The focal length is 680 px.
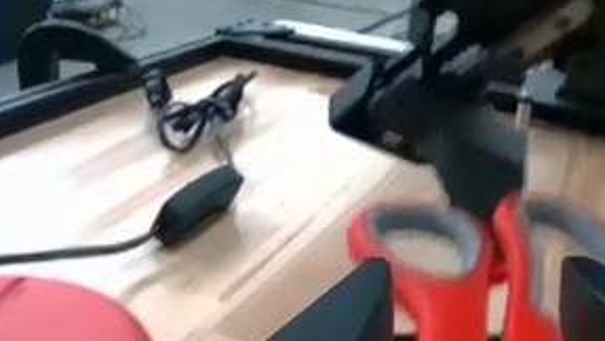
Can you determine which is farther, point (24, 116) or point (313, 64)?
point (313, 64)

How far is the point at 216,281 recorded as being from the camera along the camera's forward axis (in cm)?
35.4

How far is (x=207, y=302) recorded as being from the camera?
0.336m

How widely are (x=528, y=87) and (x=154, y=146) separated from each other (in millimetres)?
323

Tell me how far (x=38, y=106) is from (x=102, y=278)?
22.6 centimetres

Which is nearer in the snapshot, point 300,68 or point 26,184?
point 26,184

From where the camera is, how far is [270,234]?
39.7cm

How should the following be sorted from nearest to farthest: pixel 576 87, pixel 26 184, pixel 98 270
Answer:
pixel 98 270
pixel 26 184
pixel 576 87

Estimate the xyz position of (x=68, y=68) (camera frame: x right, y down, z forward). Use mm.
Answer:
(-193, -86, 618)

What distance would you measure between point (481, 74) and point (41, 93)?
39.6cm

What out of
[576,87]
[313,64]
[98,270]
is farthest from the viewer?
[313,64]

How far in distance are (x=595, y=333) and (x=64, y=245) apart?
0.339 meters

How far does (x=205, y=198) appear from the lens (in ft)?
1.293

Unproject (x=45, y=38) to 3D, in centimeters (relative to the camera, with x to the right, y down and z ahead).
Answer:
(-20.8, -10.9, 60.8)

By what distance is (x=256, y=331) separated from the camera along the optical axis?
0.316m

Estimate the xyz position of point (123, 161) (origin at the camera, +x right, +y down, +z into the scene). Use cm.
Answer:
(-11.6, -0.6, 48.3)

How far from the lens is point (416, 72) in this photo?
25.7 cm

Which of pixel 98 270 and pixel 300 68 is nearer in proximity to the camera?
pixel 98 270

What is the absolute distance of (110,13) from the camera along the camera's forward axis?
399.1 cm

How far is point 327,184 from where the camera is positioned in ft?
1.513

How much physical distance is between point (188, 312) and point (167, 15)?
12.295ft

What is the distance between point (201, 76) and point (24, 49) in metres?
0.143

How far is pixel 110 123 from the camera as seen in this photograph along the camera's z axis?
21.56 inches
